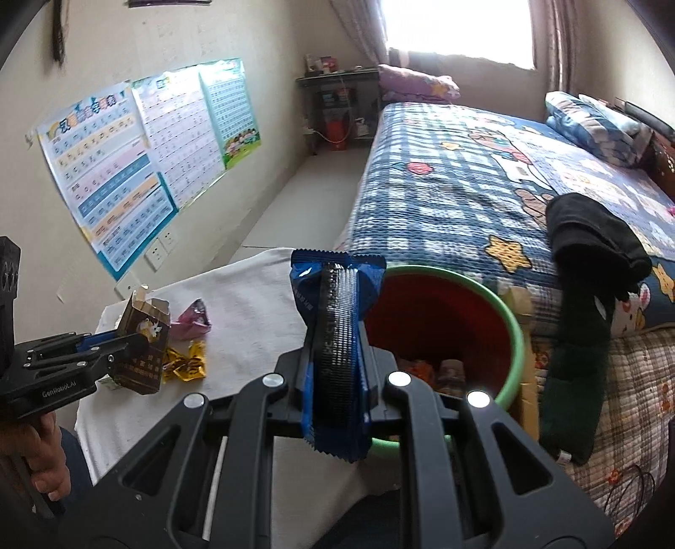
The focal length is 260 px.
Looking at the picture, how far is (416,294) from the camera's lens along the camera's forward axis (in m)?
0.36

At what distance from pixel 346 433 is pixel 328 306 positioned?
0.05m

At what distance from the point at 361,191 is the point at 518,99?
7.702ft

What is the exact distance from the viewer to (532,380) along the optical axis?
194 millimetres

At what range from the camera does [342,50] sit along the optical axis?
177.0 centimetres

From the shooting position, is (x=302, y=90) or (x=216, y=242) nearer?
(x=216, y=242)

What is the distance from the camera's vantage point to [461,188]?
55.3 cm

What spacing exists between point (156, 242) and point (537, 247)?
1.14 metres

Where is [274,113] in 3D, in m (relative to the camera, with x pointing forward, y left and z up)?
(1.516, 0.420, 1.028)

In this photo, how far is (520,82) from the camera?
1.47m

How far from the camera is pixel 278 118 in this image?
1.59 m

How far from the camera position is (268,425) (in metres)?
0.06

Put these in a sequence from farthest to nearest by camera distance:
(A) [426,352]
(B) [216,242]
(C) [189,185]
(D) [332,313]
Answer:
(B) [216,242], (C) [189,185], (A) [426,352], (D) [332,313]

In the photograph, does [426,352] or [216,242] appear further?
[216,242]

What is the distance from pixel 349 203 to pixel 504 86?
194.1 centimetres

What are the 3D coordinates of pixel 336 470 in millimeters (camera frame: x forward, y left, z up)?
(229, 0, -235)

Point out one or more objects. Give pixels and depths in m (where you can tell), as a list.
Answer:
- bright window (458, 29)
- bed (486, 178): 0.607 m
- purple pillow (415, 83): 1.491 m
- black garment (589, 294)

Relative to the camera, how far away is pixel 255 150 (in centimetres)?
138.4
